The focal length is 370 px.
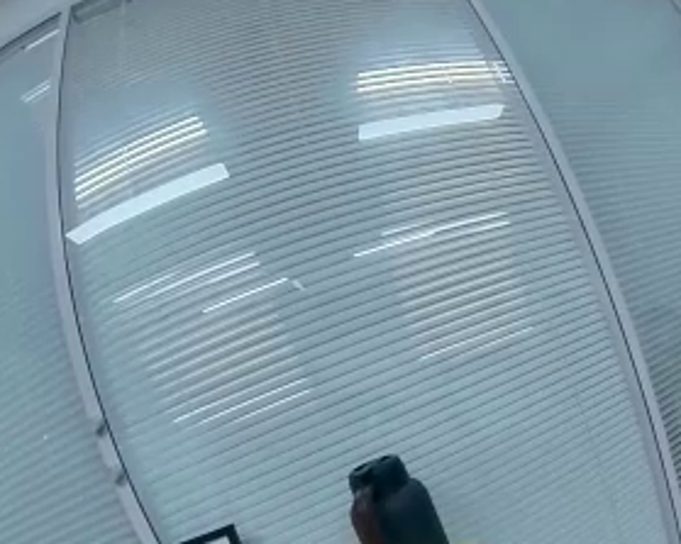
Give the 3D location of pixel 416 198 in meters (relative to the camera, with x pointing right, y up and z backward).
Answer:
(0.150, 0.156, -0.787)

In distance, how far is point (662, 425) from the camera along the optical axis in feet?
1.861

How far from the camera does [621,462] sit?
0.574 metres

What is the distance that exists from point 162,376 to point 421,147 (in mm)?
691

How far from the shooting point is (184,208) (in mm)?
800

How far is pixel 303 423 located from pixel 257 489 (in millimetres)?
150

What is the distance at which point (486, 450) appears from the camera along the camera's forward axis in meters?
0.611

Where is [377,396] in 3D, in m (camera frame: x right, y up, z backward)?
(0.060, -0.225, -0.660)

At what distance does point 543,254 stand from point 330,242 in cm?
44.9

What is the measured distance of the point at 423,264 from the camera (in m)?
0.739

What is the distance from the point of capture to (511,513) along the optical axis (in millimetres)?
561

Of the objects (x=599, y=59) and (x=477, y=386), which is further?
(x=599, y=59)

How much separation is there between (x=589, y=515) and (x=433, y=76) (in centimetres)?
110.0

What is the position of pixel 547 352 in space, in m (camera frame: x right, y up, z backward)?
(0.422, -0.151, -0.668)

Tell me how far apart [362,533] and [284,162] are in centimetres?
71.8

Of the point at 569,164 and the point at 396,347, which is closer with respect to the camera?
the point at 396,347

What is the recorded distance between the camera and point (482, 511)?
0.569m

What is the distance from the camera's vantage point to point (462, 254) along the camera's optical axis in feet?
2.440

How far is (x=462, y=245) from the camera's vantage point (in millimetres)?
751

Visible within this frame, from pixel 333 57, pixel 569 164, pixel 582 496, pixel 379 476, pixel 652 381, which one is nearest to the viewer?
pixel 379 476

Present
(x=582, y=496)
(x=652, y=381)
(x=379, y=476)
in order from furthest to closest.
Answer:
(x=652, y=381) → (x=582, y=496) → (x=379, y=476)

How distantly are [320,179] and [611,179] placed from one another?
70.5 centimetres

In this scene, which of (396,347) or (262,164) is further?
(262,164)
